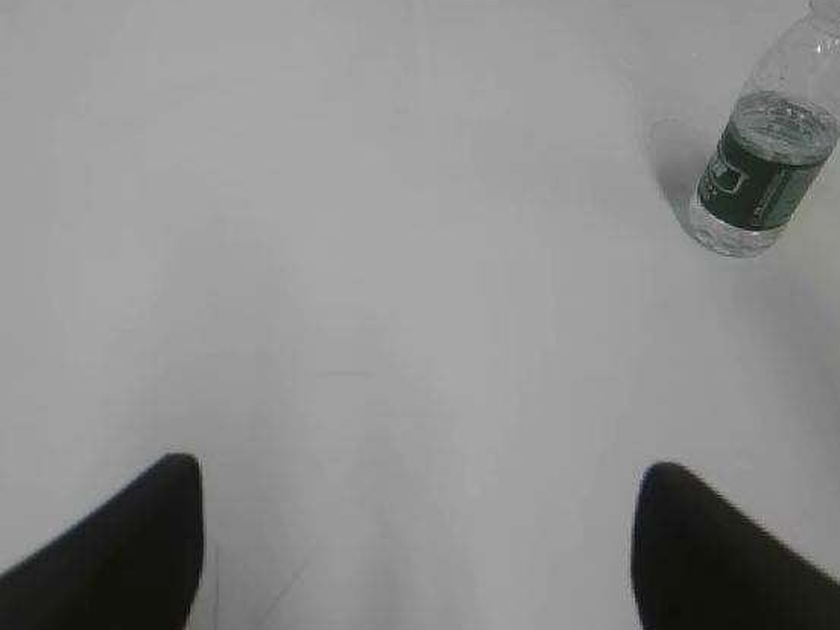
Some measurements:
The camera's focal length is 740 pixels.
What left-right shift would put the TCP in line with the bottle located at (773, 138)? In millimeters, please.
right by 188 millimeters

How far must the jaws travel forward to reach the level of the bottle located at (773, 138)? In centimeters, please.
approximately 30.5 centimeters

